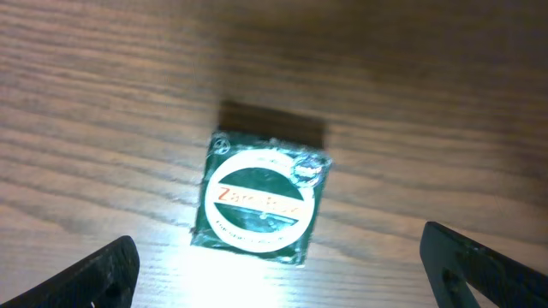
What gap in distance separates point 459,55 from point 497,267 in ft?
0.446

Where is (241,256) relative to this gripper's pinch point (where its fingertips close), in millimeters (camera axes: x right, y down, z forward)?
(-19, 31, 81)

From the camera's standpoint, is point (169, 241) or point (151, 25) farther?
point (169, 241)

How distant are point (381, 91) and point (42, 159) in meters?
0.204

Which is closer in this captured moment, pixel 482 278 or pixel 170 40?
pixel 482 278

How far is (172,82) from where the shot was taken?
0.157 metres

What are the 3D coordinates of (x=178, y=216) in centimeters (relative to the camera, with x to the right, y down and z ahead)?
(-5.7, 3.9, 17.1)

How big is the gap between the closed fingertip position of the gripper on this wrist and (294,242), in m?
0.053

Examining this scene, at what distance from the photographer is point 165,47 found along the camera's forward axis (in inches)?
6.07

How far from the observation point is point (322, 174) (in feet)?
0.463

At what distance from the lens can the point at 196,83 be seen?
0.158m

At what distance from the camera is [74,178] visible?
0.166 meters

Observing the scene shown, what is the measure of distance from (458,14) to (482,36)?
0.73 inches

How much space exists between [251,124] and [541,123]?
0.172 meters

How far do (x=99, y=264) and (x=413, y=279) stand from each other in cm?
18.3

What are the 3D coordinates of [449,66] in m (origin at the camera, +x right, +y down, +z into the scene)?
(0.101, -0.049, 0.157)

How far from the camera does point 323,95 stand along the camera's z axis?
0.159 metres

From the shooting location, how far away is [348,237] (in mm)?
174

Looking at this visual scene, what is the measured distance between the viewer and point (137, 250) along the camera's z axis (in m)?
0.090

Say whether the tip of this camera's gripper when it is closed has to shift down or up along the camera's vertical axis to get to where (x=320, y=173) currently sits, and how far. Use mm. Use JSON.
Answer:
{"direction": "up", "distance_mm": 25}

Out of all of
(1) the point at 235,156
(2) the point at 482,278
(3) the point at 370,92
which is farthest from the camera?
(3) the point at 370,92

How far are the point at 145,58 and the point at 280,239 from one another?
0.124m

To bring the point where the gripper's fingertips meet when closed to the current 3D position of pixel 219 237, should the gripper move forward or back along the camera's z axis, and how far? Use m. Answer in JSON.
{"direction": "forward", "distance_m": 0.049}

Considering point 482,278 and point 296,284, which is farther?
point 296,284

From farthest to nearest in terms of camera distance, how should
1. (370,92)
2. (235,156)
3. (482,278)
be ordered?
(370,92)
(235,156)
(482,278)

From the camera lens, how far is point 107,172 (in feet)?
0.543

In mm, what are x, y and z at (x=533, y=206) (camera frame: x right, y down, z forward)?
(163, 34, 172)
